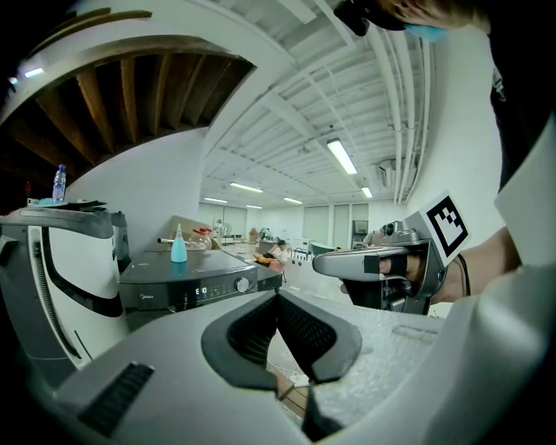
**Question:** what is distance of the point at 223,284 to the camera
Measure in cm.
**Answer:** ~51.3 cm

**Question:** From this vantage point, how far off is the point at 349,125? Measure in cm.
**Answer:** ~157.2 cm

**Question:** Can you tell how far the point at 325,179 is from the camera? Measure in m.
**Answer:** ~3.808 m

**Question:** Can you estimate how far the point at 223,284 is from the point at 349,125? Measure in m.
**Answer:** ~2.452 m

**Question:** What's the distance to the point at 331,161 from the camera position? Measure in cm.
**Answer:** ~237.4 cm

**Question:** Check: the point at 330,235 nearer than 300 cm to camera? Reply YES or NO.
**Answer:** NO

